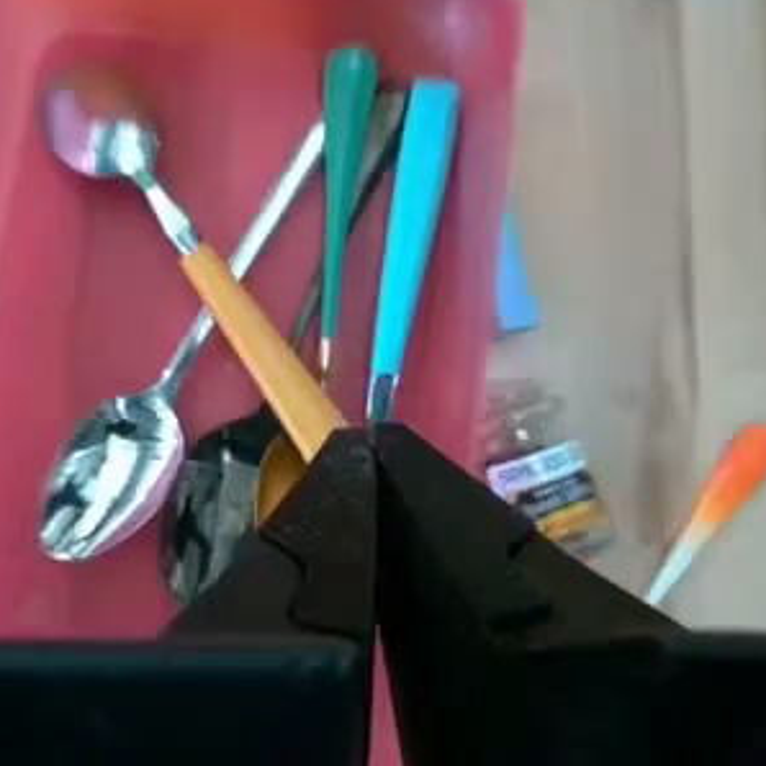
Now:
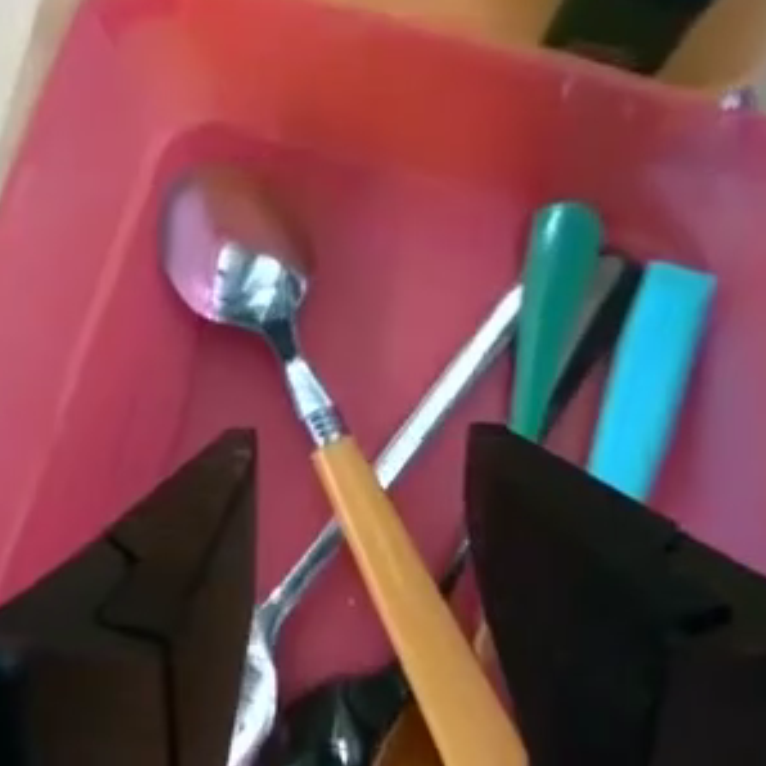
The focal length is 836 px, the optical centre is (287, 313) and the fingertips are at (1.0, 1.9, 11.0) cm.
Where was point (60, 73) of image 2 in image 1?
out of view
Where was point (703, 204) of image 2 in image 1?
[439, 31]
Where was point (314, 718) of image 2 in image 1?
[212, 448]
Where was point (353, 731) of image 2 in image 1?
[242, 452]
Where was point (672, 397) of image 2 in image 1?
[439, 184]
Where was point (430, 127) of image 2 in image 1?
[233, 2]
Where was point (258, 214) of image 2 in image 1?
[115, 96]
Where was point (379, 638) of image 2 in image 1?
[252, 389]
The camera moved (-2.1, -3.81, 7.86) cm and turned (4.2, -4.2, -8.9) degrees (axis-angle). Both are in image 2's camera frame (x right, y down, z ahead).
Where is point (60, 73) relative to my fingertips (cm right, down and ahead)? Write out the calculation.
Same point in image 1: out of view, so can't triangulate
Depth by eye ≈ 20.8 cm
Right of the camera = (x − centre x) × depth / focal length = (60 − 287) × 20.8 / 836 = -5.6 cm
Down from the camera = (y − centre y) × depth / focal length = (73 − 313) × 20.8 / 836 = -6.0 cm
Offset = (right, down, depth) − fingertips = (-5.6, -6.0, 20.8) − (1.0, 1.9, 11.0) = (-6.6, -7.9, 9.8) cm
Between the fingers? no
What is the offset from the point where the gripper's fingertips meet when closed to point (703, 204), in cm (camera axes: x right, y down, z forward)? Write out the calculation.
Same point in image 1: (439, 31)
Lens distortion: small
With the camera's turn undone = (439, 31) rotated by (-4.2, 4.2, 8.9) degrees = (536, 124)
Parallax in x = 536 − 703 = -167 px
Pixels from centre = 536 − 287 = 249 px
Depth = (focal length × move right − pixels from centre × move ahead) / parallax = (836 × (-2.1) − 249 × 7.86) / (-167) = (-1755.6 − 1957.14) / (-167) = -3712.74 / (-167) = 22.2 cm
Right of the camera = (x − centre x) × depth / focal length = (703 − 287) × 22.2 / 836 = 11.0 cm
Down from the camera = (y − centre y) × depth / focal length = (204 − 313) × 22.2 / 836 = -2.9 cm
Offset = (right, down, depth) − fingertips = (11.0, -2.9, 22.2) − (1.0, 1.9, 11.0) = (10.0, -4.8, 11.2) cm
Between the fingers? no
